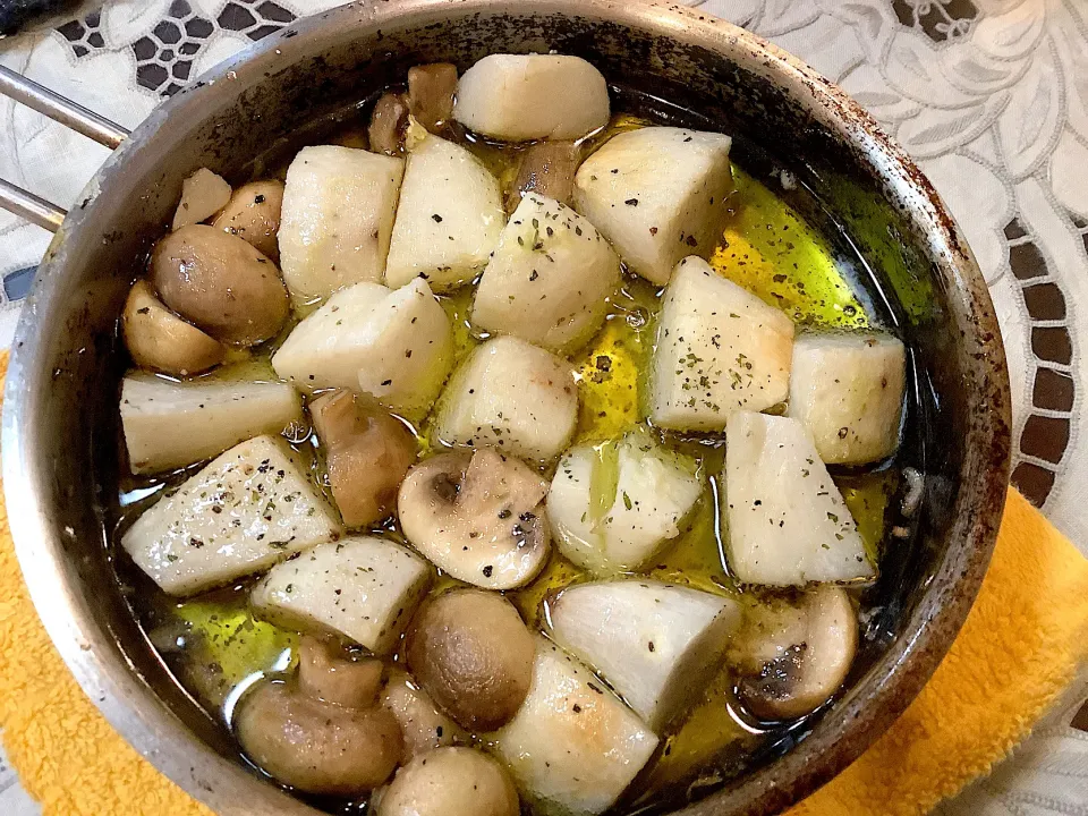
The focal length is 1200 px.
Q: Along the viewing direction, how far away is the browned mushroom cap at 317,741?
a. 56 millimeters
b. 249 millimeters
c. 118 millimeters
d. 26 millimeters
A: b
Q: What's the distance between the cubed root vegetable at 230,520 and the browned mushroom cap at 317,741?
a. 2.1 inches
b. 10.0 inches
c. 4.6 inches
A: a
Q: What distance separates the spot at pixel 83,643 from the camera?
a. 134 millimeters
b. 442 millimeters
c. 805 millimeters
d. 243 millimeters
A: d
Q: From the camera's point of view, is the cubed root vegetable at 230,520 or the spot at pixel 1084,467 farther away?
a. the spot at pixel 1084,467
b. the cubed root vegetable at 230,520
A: a
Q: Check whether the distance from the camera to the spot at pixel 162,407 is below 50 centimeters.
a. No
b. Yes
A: b
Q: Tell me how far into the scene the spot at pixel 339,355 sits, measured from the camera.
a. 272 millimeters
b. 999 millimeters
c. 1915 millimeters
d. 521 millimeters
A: a
